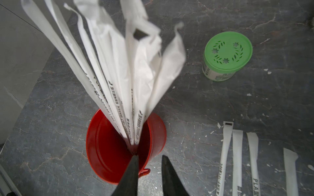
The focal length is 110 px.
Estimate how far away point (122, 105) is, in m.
0.102
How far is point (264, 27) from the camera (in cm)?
22.0
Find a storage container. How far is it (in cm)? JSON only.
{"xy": [101, 152], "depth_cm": 15.9}
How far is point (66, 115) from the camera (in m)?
0.323
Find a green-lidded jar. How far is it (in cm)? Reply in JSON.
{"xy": [228, 50], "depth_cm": 18.3}
